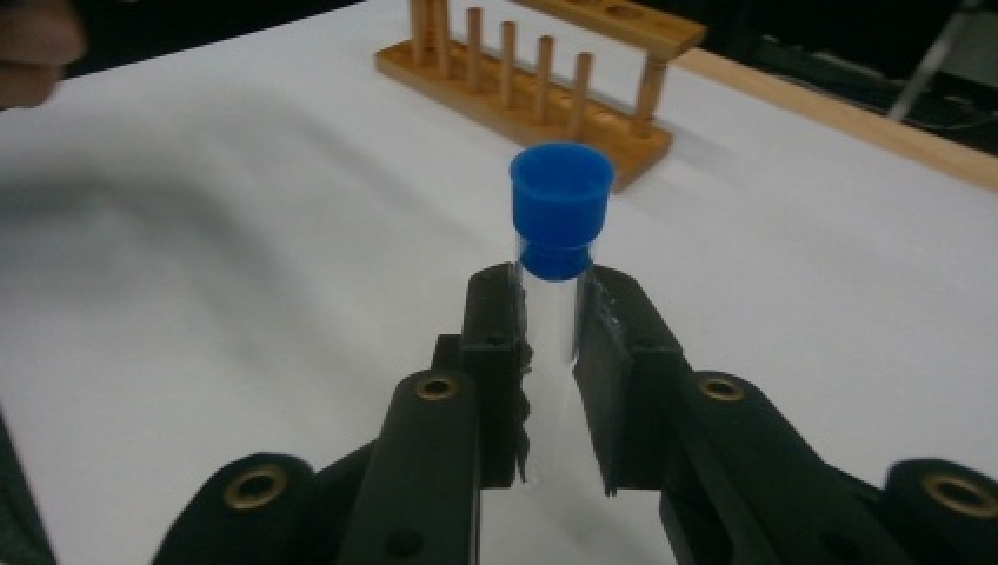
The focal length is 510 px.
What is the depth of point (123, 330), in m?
0.242
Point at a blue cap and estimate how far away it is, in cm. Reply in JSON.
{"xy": [561, 201], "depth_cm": 6.8}
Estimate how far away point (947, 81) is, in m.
1.628
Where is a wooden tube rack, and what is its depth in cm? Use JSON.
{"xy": [542, 64], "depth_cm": 31.7}
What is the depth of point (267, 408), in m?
0.217
